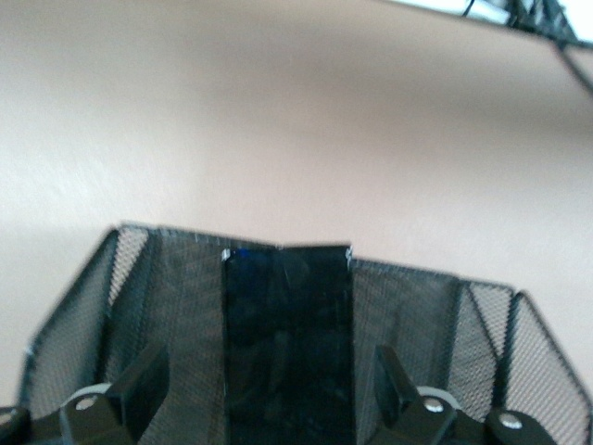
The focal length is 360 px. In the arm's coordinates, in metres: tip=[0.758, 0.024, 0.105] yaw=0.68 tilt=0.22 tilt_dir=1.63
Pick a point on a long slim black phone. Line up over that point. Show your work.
Long slim black phone: pixel (287, 324)
Spot straight below the gripper: (271, 341)
Error right in the image ≈ 0.008 m
Error up in the image ≈ 0.009 m
Image right, in the arm's axes = (cos(yaw), sin(yaw)) = (cos(0.68), sin(0.68)) = (0.778, 0.629)
Image up, in the arm's axes = (-sin(yaw), cos(yaw)) = (-0.629, 0.778)
Move = error right · image right + error up · image up = 0.008 · (0.778, 0.629) + 0.009 · (-0.629, 0.778) = (0.001, 0.012) m
Target = tip + move = (0.758, 0.024) + (0.001, 0.012) = (0.759, 0.036) m
Distance to move = √(0.001² + 0.012²) = 0.012 m
Already lined up (within 0.02 m)? 0.012 < 0.02, so yes
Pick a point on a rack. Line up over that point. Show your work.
Rack: pixel (417, 298)
Spot straight below the gripper: (271, 341)
Error right in the image ≈ 0.119 m
Error up in the image ≈ 0.008 m
Image right, in the arm's axes = (cos(yaw), sin(yaw)) = (cos(0.68), sin(0.68)) = (0.778, 0.629)
Image up, in the arm's axes = (-sin(yaw), cos(yaw)) = (-0.629, 0.778)
Move = error right · image right + error up · image up = 0.119 · (0.778, 0.629) + 0.008 · (-0.629, 0.778) = (0.088, 0.081) m
Target = tip + move = (0.758, 0.024) + (0.088, 0.081) = (0.846, 0.105) m
Distance to move = √(0.088² + 0.081²) = 0.120 m
Already lined up (within 0.02 m)? 0.120 ≥ 0.02, so no
